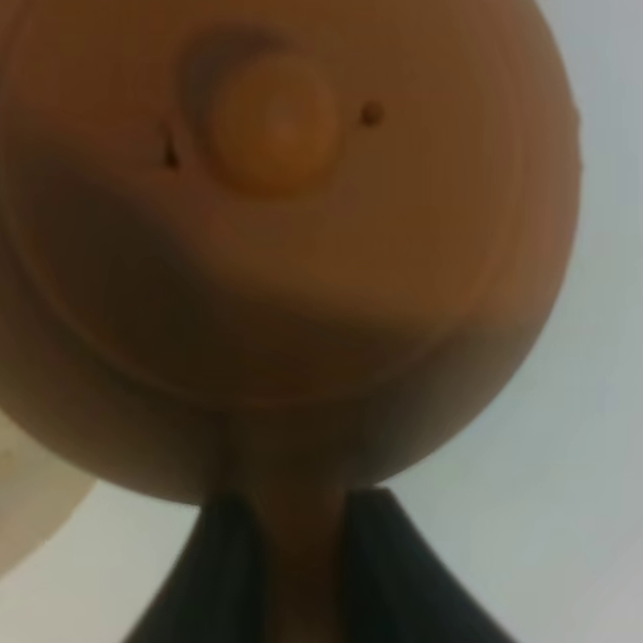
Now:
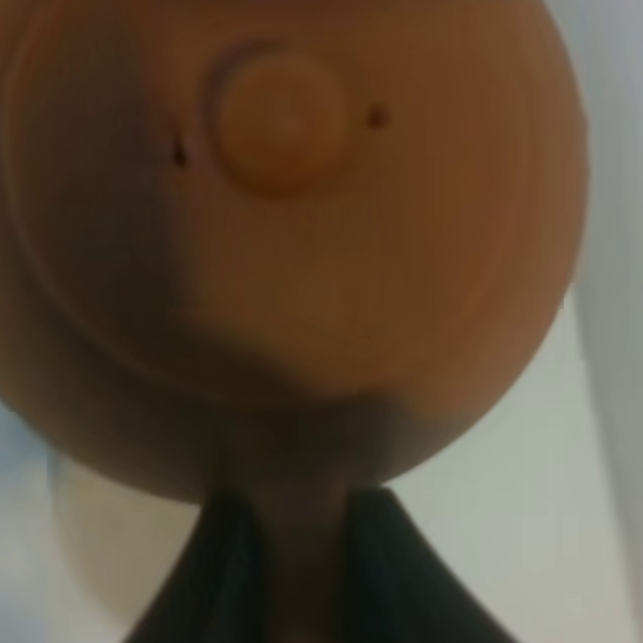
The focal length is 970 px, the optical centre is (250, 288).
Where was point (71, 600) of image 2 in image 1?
out of view
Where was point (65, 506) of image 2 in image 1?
out of view
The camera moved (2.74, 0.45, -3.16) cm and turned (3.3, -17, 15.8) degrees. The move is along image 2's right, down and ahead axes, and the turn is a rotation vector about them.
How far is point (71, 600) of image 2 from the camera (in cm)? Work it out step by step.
In image 1: out of view, so can't triangulate
Depth ≈ 24.7 cm
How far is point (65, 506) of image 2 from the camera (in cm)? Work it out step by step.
In image 1: out of view, so can't triangulate
Depth ≈ 23.7 cm
